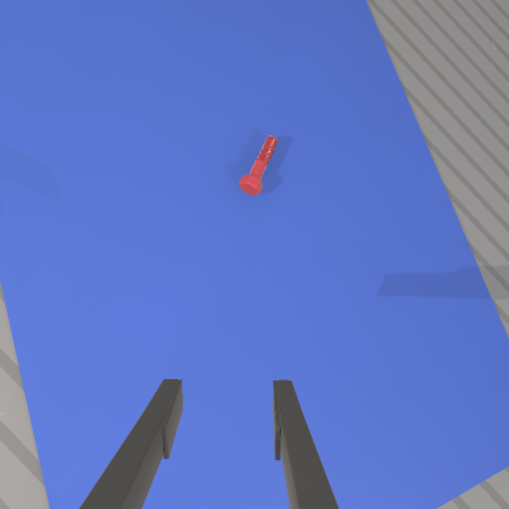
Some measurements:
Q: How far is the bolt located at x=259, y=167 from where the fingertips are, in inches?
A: 6 inches.
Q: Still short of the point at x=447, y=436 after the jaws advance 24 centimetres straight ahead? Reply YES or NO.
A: NO.
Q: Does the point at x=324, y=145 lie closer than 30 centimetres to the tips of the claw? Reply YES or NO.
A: YES.
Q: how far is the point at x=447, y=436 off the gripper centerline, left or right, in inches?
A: Right 5 inches.
